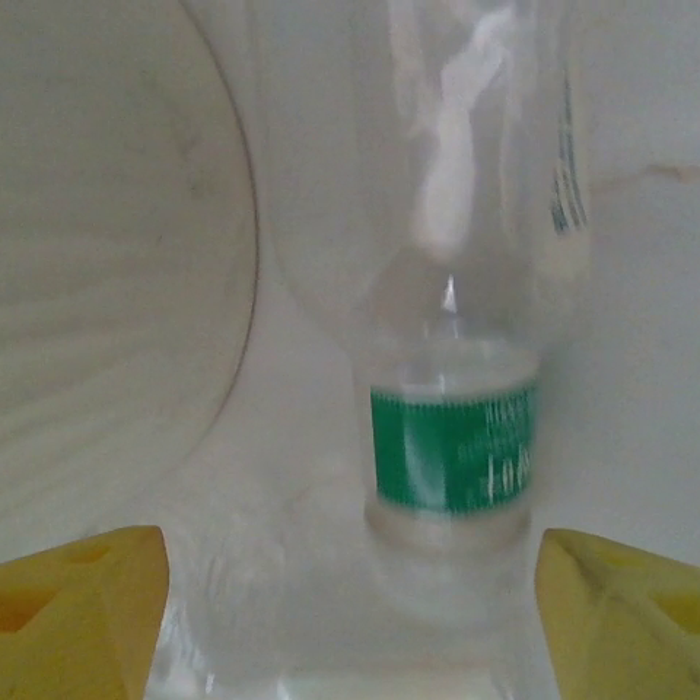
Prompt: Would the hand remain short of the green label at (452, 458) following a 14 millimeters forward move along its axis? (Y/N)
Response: Y

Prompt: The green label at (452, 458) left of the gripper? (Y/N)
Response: N

